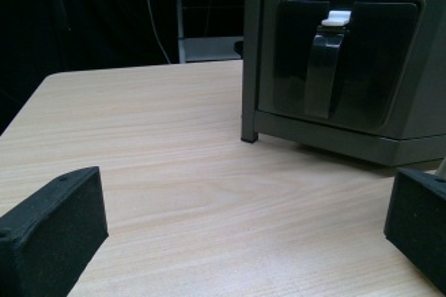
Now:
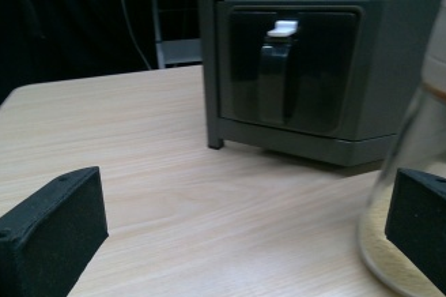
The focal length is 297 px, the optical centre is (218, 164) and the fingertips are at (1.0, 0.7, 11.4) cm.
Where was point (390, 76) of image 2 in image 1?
out of view
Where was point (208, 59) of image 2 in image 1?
[250, 50]
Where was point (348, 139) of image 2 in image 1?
[394, 138]
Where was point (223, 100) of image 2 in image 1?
[262, 92]
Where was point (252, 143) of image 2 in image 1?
[288, 138]
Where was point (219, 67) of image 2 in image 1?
[261, 59]
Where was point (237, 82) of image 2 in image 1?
[280, 74]
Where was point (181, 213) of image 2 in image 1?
[218, 203]
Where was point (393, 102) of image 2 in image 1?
out of view
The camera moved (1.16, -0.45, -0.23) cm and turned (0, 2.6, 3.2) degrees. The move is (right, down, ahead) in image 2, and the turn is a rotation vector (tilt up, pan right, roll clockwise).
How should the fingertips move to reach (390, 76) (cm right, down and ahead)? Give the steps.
In image 1: out of view, so can't triangulate
Depth ≈ 12.6 cm
Right of the camera = (x − centre x) × depth ÷ focal length = (390 − 218) × 12.6 ÷ 297 = 7.3 cm
Down from the camera = (y − centre y) × depth ÷ focal length = (76 − 164) × 12.6 ÷ 297 = -3.7 cm
From the fingertips = (right, down, depth) − fingertips = (7.3, -3.7, 12.6) − (1.0, 0.7, 11.4) = (6.3, -4.4, 1.2) cm
Would the fingertips close on that exact spot? no
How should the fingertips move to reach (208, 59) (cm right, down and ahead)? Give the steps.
In image 1: (250, 50)
Lens distortion: small
Without the rotation = (250, 50) rotated by (0, -2.6, -3.2) degrees = (230, 49)
Disparity in x = 230 − 208 = 22 px
Pixels from centre = 230 − 218 = 12 px
Depth = (focal length × move right − pixels from centre × move ahead) ÷ disparity = (297 × 1.16 − 12 × (-0.23)) ÷ 22 = (344.52 − (-2.76)) ÷ 22 = 347.28 ÷ 22 = 15.8 cm
Right of the camera = (x − centre x) × depth ÷ focal length = (208 − 218) × 15.8 ÷ 297 = -0.5 cm
Down from the camera = (y − centre y) × depth ÷ focal length = (59 − 164) × 15.8 ÷ 297 = -5.6 cm
From the fingertips = (right, down, depth) − fingertips = (-0.5, -5.6, 15.8) − (1.0, 0.7, 11.4) = (-1.5, -6.3, 4.4) cm
Would the fingertips close on that exact spot? no
